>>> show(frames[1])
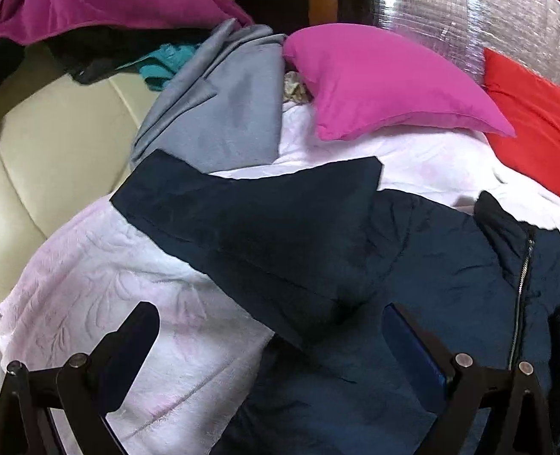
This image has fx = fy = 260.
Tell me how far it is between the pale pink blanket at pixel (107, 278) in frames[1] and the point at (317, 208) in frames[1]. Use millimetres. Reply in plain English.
Straight-line distance, the pale pink blanket at pixel (107, 278) in frames[1] to the point at (317, 208) in frames[1]: 256 millimetres.
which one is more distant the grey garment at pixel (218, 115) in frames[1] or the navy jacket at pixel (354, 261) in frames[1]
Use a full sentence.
Of the grey garment at pixel (218, 115) in frames[1] and the navy jacket at pixel (354, 261) in frames[1], the more distant from the viewpoint is the grey garment.
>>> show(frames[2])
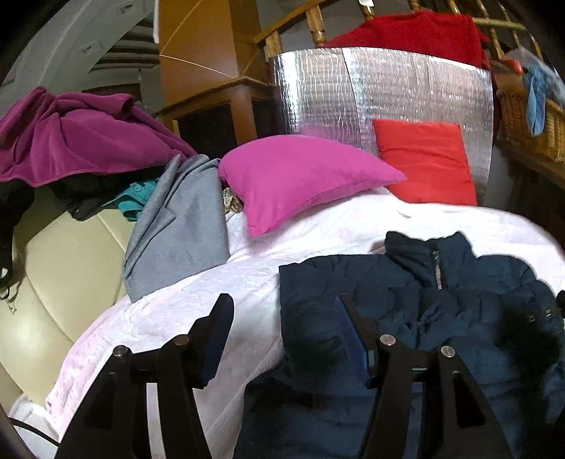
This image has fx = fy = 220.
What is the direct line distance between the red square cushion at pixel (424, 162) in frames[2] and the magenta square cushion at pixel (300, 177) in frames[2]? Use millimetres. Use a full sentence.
The straight-line distance between the red square cushion at pixel (424, 162) in frames[2] and the magenta square cushion at pixel (300, 177) in frames[2] is 538 millimetres.
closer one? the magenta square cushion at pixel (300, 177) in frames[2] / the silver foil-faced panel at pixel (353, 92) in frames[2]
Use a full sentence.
Measured from the camera, the closer of the magenta square cushion at pixel (300, 177) in frames[2] and the silver foil-faced panel at pixel (353, 92) in frames[2] is the magenta square cushion.
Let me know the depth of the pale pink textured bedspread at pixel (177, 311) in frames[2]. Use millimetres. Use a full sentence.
From the look of it, the pale pink textured bedspread at pixel (177, 311) in frames[2] is 341 millimetres from the camera.
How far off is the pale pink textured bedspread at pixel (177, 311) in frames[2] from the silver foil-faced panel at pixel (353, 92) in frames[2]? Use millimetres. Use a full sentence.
From the silver foil-faced panel at pixel (353, 92) in frames[2] to the pale pink textured bedspread at pixel (177, 311) in frames[2] it is 934 millimetres.
